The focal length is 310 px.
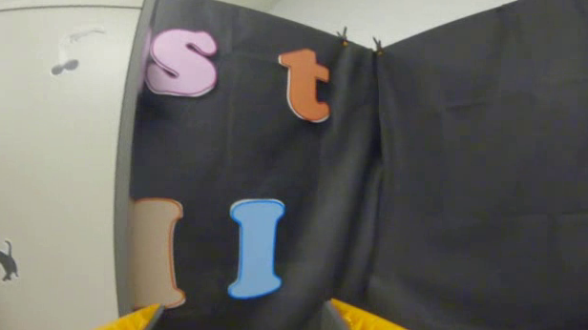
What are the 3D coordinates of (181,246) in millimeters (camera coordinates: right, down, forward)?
(-272, 229, 689)

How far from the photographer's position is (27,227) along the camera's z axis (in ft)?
0.75

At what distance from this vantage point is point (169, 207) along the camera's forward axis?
0.67 m

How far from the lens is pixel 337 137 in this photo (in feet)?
3.06

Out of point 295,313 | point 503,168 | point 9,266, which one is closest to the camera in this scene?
point 9,266

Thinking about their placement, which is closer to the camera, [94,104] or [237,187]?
[94,104]

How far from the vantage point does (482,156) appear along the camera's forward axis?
0.73 metres

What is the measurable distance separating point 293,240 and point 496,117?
2.307ft

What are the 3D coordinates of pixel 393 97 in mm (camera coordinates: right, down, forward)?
(347, -260, 989)

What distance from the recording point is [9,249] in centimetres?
21.0

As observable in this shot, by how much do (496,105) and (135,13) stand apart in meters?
0.86

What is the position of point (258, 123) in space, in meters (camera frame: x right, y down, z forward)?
(-0.093, -0.126, 0.803)

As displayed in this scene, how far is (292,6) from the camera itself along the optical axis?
193.3 cm

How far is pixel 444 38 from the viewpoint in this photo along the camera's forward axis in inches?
32.95

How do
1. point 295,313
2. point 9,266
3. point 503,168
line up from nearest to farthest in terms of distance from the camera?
point 9,266, point 503,168, point 295,313

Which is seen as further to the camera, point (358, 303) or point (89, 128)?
point (358, 303)

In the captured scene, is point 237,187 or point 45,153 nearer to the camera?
point 45,153

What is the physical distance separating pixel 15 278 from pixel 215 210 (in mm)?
535

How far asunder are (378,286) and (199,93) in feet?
2.83

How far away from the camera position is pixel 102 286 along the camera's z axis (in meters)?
0.26

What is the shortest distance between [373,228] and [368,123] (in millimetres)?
388

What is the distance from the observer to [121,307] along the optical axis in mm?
270

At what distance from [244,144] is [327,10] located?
4.439 ft
